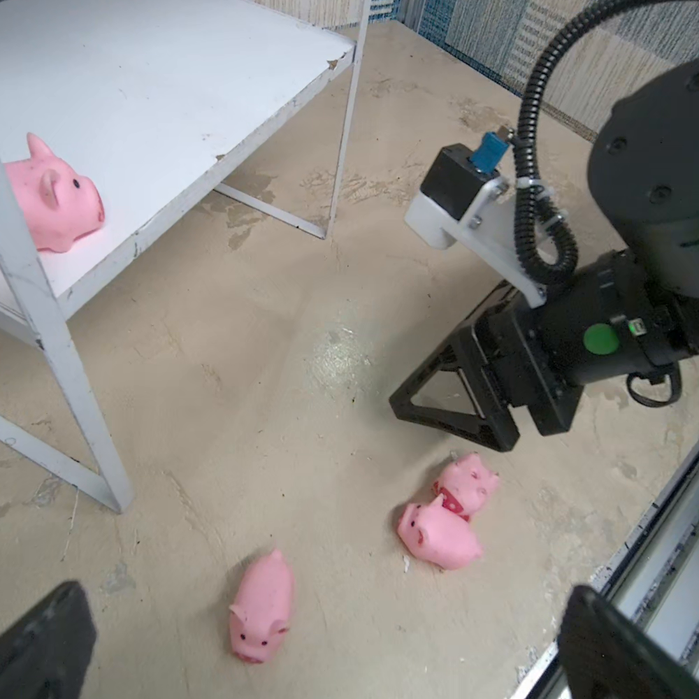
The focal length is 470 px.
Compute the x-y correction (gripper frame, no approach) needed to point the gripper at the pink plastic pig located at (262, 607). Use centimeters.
3.3cm left, then 13.5cm down.
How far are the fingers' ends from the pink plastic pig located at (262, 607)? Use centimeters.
17.0cm.
